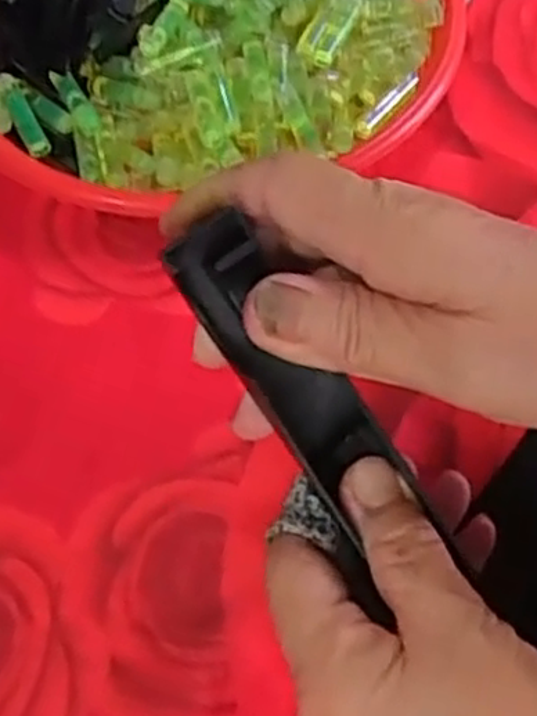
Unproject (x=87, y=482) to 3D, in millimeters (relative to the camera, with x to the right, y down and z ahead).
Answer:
(-67, 46, 372)

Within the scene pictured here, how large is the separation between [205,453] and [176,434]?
0.015 m

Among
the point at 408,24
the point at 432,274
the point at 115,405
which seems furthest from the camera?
the point at 408,24

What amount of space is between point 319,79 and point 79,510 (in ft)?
0.692

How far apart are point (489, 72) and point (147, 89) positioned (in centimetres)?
17.3

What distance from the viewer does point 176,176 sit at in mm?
406

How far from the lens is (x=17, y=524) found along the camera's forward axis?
1.198 feet

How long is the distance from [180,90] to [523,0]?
0.676 ft

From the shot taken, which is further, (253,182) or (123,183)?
(123,183)

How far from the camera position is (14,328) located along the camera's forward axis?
1.330 ft

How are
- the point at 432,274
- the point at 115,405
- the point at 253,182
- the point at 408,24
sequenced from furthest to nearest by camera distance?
the point at 408,24 > the point at 115,405 > the point at 253,182 > the point at 432,274

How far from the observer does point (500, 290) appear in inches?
8.88

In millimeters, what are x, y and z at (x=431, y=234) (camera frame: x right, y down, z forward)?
(41, -31, 231)

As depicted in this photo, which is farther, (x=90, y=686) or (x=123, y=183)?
(x=123, y=183)

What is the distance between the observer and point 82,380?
392 millimetres

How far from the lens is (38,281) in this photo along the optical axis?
0.415 metres

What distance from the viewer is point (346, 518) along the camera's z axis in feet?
0.892

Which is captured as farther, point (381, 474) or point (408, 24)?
point (408, 24)

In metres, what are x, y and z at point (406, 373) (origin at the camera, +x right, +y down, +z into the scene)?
(0.036, 0.004, 0.240)

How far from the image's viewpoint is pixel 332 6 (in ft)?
1.437

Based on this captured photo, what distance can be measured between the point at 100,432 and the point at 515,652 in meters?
0.195

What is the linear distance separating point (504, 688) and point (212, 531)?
14.7 centimetres

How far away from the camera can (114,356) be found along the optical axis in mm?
395
